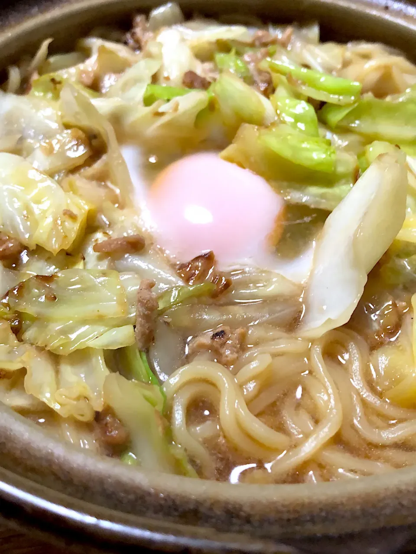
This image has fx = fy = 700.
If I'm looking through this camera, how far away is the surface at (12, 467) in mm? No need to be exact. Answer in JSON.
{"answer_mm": 162}
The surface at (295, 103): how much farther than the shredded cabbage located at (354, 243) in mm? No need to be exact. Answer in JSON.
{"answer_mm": 47}
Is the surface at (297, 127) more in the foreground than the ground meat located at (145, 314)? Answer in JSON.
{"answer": false}
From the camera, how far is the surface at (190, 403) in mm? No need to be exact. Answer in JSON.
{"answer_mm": 194}
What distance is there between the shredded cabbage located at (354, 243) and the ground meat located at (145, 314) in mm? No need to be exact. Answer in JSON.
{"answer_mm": 64}
